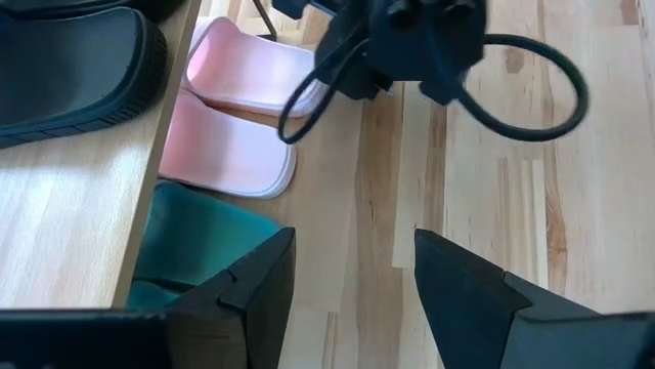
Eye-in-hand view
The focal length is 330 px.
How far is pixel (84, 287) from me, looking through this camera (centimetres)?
21.3
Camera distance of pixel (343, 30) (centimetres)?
25.1
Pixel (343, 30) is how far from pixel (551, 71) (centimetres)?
23.8
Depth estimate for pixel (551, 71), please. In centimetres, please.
34.2
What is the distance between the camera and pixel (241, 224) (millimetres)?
352
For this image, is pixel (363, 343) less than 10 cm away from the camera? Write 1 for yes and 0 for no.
0
